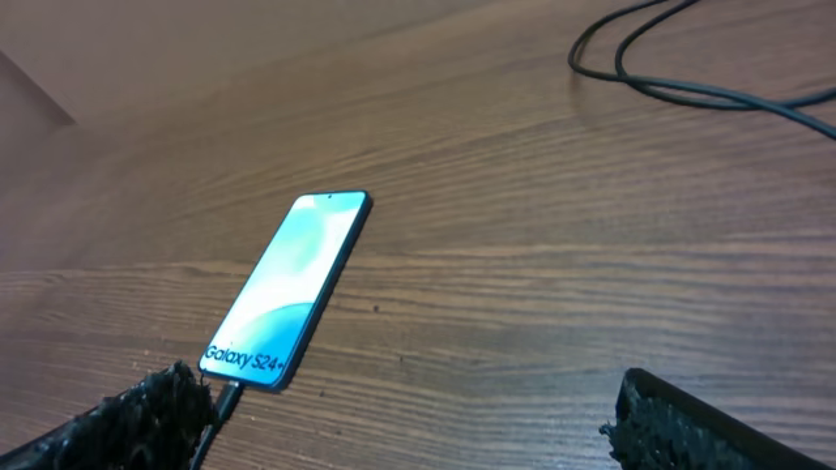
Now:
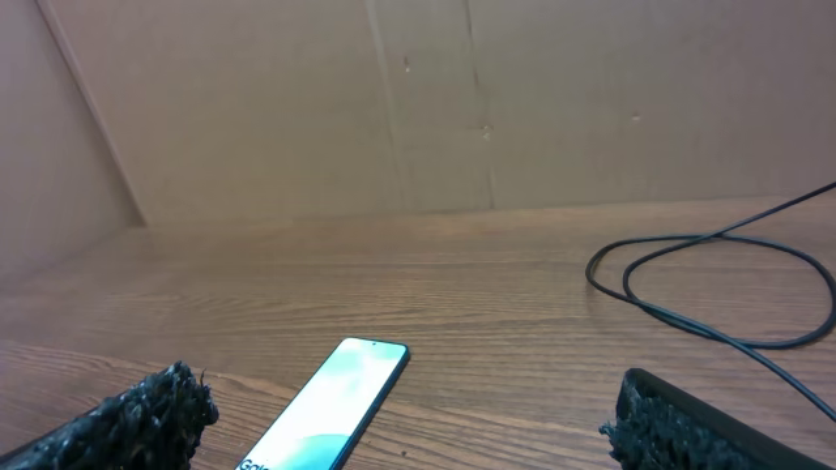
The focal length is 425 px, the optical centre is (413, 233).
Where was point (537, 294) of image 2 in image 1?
[512, 101]
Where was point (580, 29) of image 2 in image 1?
out of view
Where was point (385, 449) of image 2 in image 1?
[356, 308]
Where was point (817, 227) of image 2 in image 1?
out of view
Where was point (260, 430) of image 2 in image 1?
[222, 312]
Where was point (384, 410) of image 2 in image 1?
[350, 267]
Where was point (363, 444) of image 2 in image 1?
[332, 307]
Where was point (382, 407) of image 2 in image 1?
[347, 264]
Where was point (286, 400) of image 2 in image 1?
[245, 276]
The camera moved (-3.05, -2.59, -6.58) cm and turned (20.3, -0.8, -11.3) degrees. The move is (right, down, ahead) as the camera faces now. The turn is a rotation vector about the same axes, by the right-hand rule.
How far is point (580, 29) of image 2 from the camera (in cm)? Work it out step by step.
Same point in image 1: out of view, so can't triangulate
Depth ≈ 51.1 cm
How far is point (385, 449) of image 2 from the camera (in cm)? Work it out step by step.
Same point in image 1: (356, 308)
Lens distortion: small
Without the rotation = (356, 308) rotated by (-20.3, 0.8, 11.3) degrees = (323, 465)
Shift in x = 323 - 385 = -62 px
Pixels from centre = 323 - 413 = -90 px
Depth = (focal length × move right - pixels from centre × move ahead) / shift = (425 × (-3.05) - (-90) × (-6.58)) / (-62) = (-1296.25 - 592.2) / (-62) = -1888.45 / (-62) = 30.5 cm
